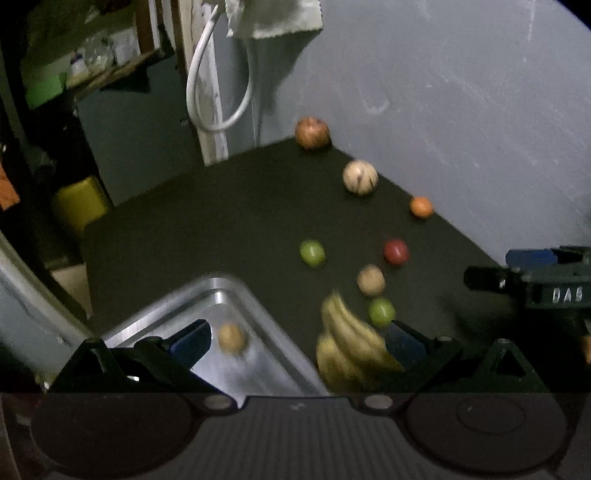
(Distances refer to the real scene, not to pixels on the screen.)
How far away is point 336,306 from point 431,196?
0.823 ft

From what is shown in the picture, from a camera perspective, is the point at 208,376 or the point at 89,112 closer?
the point at 208,376

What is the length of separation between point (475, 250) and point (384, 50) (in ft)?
1.052

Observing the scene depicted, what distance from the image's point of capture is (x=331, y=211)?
377mm

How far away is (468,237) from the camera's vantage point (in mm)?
349

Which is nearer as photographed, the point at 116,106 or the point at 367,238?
the point at 367,238

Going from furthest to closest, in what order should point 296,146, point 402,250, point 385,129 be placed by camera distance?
point 296,146
point 385,129
point 402,250

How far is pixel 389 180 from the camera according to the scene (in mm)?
433

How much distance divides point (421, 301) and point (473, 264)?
113 millimetres

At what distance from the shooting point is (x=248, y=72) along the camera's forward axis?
1.906 ft

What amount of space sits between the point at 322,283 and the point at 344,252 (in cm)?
5.4

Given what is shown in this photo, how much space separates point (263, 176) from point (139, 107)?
0.750 meters

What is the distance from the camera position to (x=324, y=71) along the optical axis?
1.355 ft

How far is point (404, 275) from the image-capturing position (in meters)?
0.306

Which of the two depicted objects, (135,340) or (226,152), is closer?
(135,340)

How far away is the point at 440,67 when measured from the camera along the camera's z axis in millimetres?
251

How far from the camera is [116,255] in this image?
1.060ft

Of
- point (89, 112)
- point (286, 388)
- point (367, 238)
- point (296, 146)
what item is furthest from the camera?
point (89, 112)

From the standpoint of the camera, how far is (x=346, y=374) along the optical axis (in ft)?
0.661

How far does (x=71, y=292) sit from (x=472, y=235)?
1.697 metres

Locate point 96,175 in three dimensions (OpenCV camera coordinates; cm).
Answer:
(-115.4, -46.0, 119.5)

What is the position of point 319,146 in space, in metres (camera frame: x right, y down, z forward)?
(0.038, -0.198, 0.469)

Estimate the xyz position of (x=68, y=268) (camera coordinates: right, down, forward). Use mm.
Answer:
(-1379, 76, 1206)
